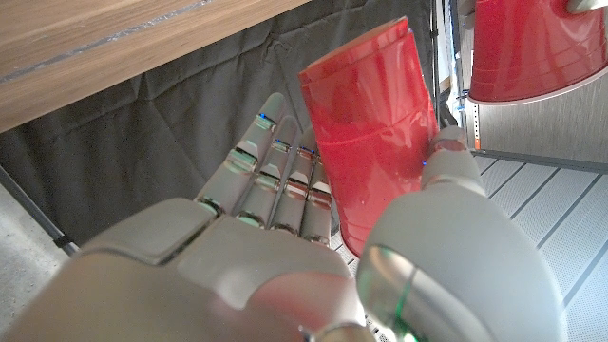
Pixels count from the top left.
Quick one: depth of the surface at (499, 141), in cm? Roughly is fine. 194 centimeters
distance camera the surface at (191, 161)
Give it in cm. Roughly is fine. 67 centimeters
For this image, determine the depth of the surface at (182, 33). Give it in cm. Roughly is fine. 46 centimeters
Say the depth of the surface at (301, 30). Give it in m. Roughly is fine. 0.73 meters
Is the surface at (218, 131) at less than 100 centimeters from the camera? Yes
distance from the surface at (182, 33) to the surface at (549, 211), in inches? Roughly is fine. 87 inches
